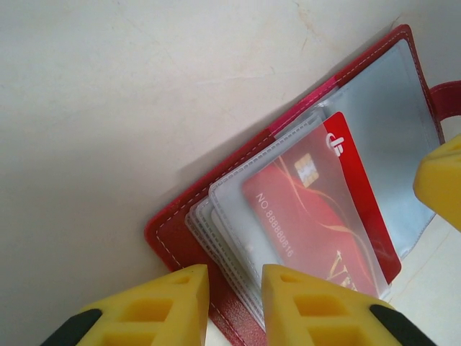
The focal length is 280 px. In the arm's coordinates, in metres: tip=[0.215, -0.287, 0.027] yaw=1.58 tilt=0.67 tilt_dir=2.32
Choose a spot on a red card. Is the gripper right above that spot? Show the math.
Red card: at (317, 209)
Going straight down, the gripper lands at: (230, 274)
Offset right in the picture ≈ 0.036 m
Offset up in the picture ≈ 0.021 m
Picture right, in the arm's axes = (cos(yaw), sin(yaw)) = (cos(1.58), sin(1.58)) = (-0.009, 1.000)
Picture up, in the arm's axes = (-sin(yaw), cos(yaw)) = (-1.000, -0.009)
Move = offset right · picture right + offset up · picture up = 0.036 · (-0.009, 1.000) + 0.021 · (-1.000, -0.009) = (-0.021, 0.036) m
Target = tip + move = (0.215, -0.287) + (-0.021, 0.036) = (0.194, -0.251) m
Distance to move = √((-0.021)² + 0.036²) = 0.042 m
Lined up (within 0.02 m)? 0.042 ≥ 0.02, so no
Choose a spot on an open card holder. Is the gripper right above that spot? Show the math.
Open card holder: at (173, 238)
Going straight down, the gripper lands at: (230, 274)
Offset right in the picture ≈ -0.018 m
Offset up in the picture ≈ 0.014 m
Picture right, in the arm's axes = (cos(yaw), sin(yaw)) = (cos(1.58), sin(1.58)) = (-0.009, 1.000)
Picture up, in the arm's axes = (-sin(yaw), cos(yaw)) = (-1.000, -0.009)
Move = offset right · picture right + offset up · picture up = -0.018 · (-0.009, 1.000) + 0.014 · (-1.000, -0.009) = (-0.014, -0.018) m
Target = tip + move = (0.215, -0.287) + (-0.014, -0.018) = (0.201, -0.305) m
Distance to move = √((-0.014)² + (-0.018)²) = 0.023 m
Lined up (within 0.02 m)? 0.023 ≥ 0.02, so no
